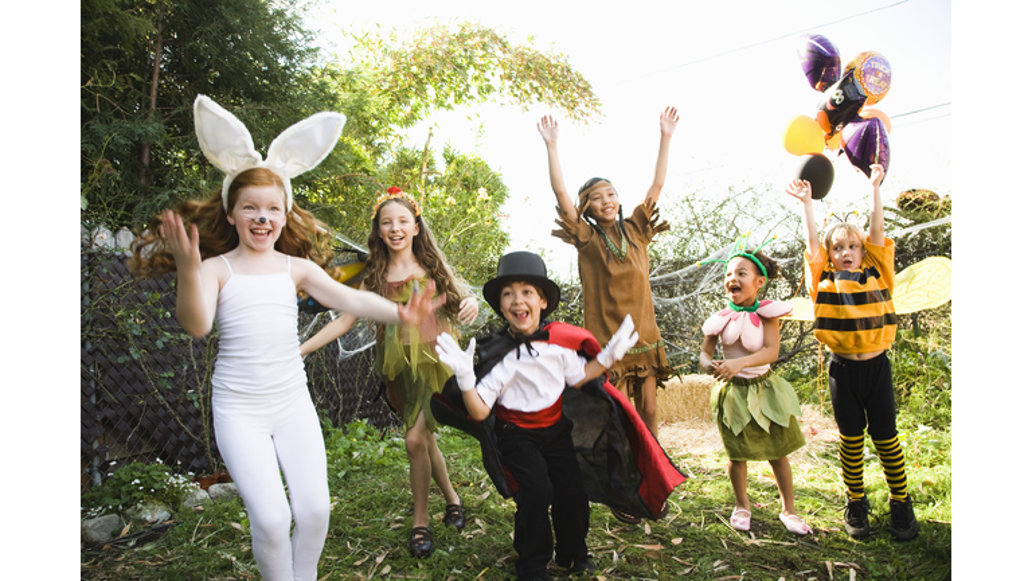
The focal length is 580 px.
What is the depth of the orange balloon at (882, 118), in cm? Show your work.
Edges: (861, 109), (891, 128)
Actual size ≈ 22.6 cm
Size in the image = √((891 - 861)² + (128 - 109)²) = 36 px
Distance from the camera = focal length × actual size / size in the image = 580 × 22.6 / 36 = 364.1 cm
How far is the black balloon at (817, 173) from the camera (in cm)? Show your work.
Edges: (815, 153), (815, 199)
Actual size ≈ 27.6 cm
Size in the image = 199 - 153 = 46 px
Distance from the camera = focal length × actual size / size in the image = 580 × 27.6 / 46 = 348.0 cm
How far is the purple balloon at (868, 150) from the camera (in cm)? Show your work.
Edges: (868, 118), (868, 177)
Actual size ≈ 36.6 cm
Size in the image = 177 - 118 = 59 px
Distance from the camera = focal length × actual size / size in the image = 580 × 36.6 / 59 = 359.8 cm
